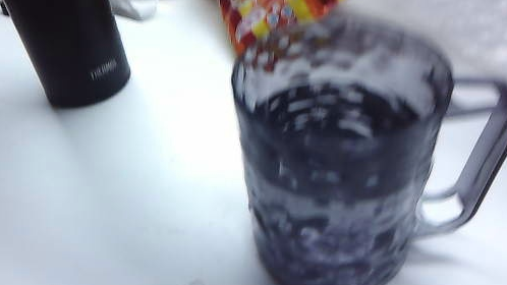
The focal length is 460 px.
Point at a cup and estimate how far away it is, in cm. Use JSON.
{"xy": [343, 96], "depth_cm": 21.7}
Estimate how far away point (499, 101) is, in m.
0.17
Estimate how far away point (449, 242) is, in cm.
21.6
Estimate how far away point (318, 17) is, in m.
0.34
